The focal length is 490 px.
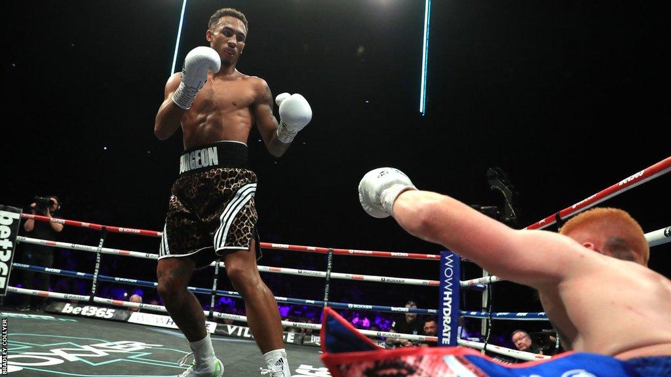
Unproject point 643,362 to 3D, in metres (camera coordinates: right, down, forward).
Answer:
(0.40, 0.23, 0.64)

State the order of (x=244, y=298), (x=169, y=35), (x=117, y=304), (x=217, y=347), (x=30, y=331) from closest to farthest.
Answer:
(x=244, y=298) < (x=30, y=331) < (x=217, y=347) < (x=117, y=304) < (x=169, y=35)

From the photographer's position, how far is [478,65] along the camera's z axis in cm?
923

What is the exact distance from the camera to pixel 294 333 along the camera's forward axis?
182 inches

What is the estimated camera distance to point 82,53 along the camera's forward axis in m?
8.44

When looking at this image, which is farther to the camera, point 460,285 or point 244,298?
point 460,285

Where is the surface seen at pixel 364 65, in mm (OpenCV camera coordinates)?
(540, -2327, 9250)

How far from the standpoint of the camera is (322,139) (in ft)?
33.4

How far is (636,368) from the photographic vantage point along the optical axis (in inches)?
25.1

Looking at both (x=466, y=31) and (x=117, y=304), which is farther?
(x=466, y=31)

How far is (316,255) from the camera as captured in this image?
11109 mm

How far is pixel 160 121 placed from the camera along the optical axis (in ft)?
6.83

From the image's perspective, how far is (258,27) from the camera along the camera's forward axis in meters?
8.56

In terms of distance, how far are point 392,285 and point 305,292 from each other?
196 cm

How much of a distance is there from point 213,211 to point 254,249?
0.23 m

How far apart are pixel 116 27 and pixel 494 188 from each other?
7.20 meters

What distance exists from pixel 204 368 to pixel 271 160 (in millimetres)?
8675

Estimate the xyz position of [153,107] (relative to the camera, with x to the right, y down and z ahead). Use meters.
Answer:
(-3.46, -1.54, 9.25)

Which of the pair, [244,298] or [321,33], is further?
[321,33]

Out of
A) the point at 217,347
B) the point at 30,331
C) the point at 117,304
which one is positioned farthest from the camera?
the point at 117,304

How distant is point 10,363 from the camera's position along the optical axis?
1737mm

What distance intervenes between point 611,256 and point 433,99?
29.4 feet

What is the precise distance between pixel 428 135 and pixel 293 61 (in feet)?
10.1
